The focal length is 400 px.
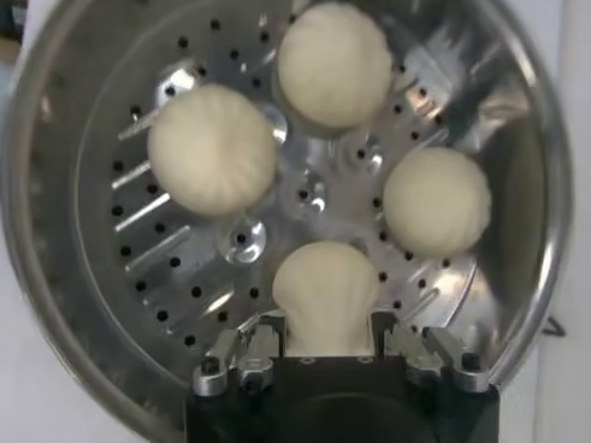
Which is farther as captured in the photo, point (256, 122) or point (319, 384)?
point (256, 122)

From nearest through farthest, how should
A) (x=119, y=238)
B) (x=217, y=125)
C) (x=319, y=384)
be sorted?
(x=319, y=384), (x=217, y=125), (x=119, y=238)

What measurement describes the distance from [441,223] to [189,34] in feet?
0.658

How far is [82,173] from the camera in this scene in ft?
0.799

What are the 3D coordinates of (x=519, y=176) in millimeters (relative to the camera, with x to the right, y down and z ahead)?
(142, -29, 247)

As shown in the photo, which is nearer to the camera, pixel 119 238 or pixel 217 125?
pixel 217 125

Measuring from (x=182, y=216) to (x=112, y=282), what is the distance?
58 millimetres

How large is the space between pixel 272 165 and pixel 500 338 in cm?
17.2

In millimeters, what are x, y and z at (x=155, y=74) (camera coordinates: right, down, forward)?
(-90, -95, 259)

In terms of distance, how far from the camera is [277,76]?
0.268 metres

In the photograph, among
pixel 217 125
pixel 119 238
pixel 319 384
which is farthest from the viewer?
pixel 119 238

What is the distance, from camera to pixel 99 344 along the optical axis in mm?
217

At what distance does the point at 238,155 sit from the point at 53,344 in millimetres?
127

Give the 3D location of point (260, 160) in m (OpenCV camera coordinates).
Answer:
(-0.020, -0.035, 0.231)

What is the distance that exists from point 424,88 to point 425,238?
0.374 ft

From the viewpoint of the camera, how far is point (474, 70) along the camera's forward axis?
10.16 inches

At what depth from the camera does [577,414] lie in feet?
1.460

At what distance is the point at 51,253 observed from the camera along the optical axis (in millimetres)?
202

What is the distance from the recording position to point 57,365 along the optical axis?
36.9cm

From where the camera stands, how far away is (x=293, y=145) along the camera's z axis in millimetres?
268

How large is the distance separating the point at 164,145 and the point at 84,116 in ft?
0.196

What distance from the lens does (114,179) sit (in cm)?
25.2
